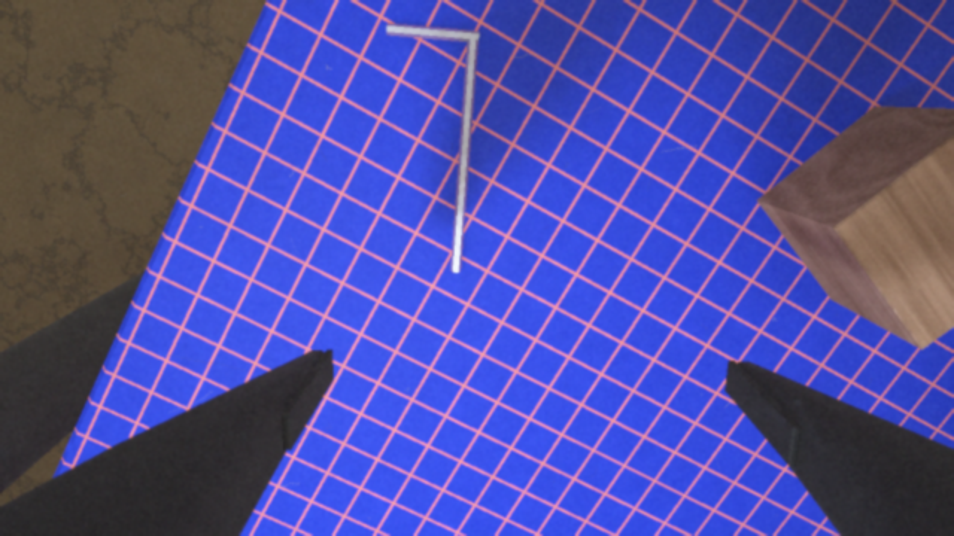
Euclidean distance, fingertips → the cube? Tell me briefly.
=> Straight-line range from the fingertips to the cube: 10.4 cm.
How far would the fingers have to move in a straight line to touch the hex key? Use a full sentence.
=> Distance from the claw tips to the hex key is estimated at 9.0 cm.
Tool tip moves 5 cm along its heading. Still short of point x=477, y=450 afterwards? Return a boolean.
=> True
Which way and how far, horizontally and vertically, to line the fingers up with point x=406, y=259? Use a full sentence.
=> You point straight at point x=406, y=259 after moving 3.8 cm to the left and 1.1 cm up.
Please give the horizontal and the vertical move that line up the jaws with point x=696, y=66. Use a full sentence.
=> In its own frame, the gripper should go toward point x=696, y=66 by 5.6 cm to the right and 7.4 cm up.
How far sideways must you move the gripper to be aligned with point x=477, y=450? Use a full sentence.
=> Taken left-right from the claw, point x=477, y=450 is located 1.4 cm to the left.
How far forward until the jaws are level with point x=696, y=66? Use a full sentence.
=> The fingertips would draw even with point x=696, y=66 after a forward move of 7.3 cm.
